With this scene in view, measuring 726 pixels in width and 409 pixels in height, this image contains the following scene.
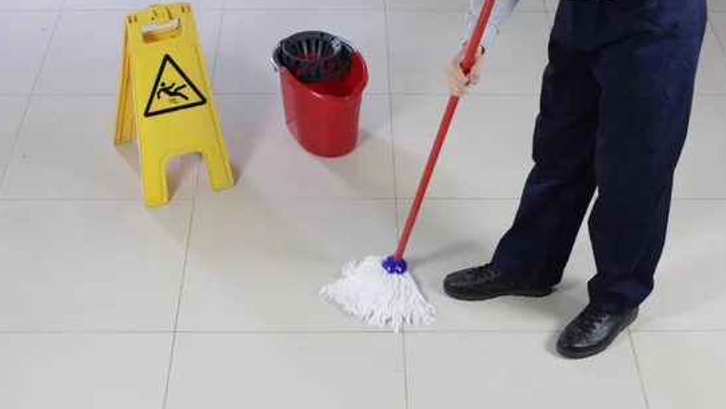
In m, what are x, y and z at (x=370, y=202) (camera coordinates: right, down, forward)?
(0.02, 0.00, 2.17)

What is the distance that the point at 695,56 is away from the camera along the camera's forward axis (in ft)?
4.59

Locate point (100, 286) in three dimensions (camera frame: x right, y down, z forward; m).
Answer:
(-0.57, 0.18, 1.97)

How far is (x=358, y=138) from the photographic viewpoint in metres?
2.33

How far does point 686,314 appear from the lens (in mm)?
1935

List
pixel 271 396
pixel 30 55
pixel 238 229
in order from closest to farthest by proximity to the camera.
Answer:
pixel 271 396
pixel 238 229
pixel 30 55

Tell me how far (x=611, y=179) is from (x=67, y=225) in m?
1.24

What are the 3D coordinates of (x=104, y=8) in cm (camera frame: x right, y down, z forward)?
(-78, -59, 276)

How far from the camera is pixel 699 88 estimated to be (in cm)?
250

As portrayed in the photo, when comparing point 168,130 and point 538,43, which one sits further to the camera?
point 538,43

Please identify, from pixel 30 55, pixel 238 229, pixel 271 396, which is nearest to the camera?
pixel 271 396

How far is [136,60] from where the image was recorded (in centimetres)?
194

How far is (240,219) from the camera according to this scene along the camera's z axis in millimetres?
2120

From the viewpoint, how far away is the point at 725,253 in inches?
81.0

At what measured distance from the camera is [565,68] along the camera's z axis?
5.04ft

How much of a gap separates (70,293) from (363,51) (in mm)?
1113

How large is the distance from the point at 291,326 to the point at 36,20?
140 centimetres

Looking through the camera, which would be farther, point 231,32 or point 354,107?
point 231,32

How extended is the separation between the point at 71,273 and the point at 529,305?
3.28ft

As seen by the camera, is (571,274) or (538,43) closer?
(571,274)

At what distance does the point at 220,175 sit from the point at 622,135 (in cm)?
103

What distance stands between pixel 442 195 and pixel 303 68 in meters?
0.45

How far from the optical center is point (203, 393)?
1.77 meters
